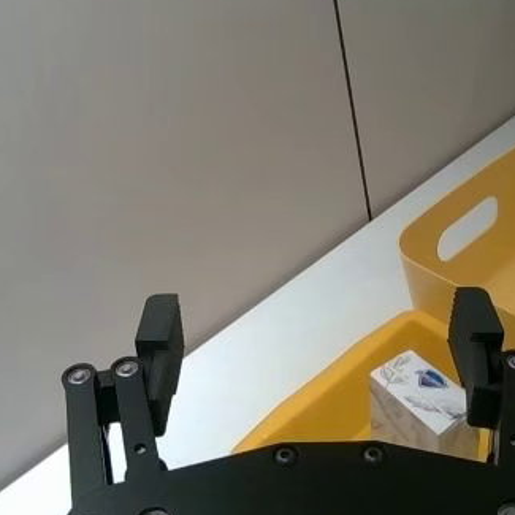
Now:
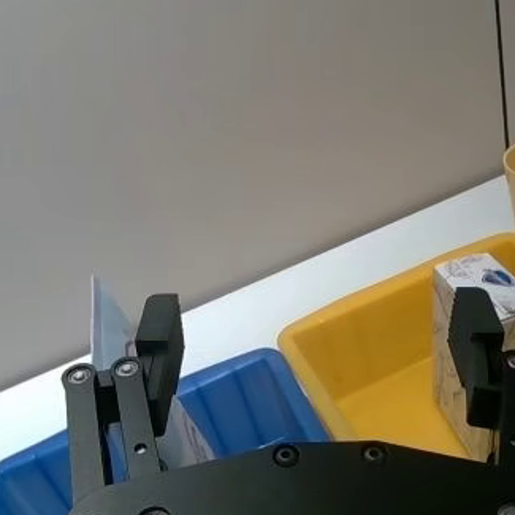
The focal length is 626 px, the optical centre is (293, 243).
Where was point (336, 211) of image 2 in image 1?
[225, 290]
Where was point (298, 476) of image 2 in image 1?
on the gripper
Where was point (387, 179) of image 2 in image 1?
[268, 250]
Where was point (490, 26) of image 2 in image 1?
[346, 96]
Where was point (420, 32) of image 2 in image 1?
[287, 111]
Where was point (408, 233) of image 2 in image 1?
[295, 299]
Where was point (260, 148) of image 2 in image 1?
[148, 247]
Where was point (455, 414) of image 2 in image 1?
hidden
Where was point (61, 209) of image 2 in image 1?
out of view
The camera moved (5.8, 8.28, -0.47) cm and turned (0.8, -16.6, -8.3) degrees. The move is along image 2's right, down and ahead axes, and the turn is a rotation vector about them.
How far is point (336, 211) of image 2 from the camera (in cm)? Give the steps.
Match in image 1: (225, 290)
Lens distortion: small
Without the rotation = (225, 290) rotated by (-0.8, 16.6, 8.3) degrees = (400, 302)
Parallax in y = 302 - 211 = 91 px
Pixels from centre = 302 - 243 = 59 px
Depth = (focal length * move down - pixels from centre * move ahead) / parallax = (626 * 8.28 - 59 * (-0.47)) / 91 = (5183.28 - (-27.73)) / 91 = 5211.01 / 91 = 57.3 cm
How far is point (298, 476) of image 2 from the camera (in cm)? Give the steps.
Match in image 1: it moves with the camera, so can't triangulate
Depth ≈ 11.9 cm
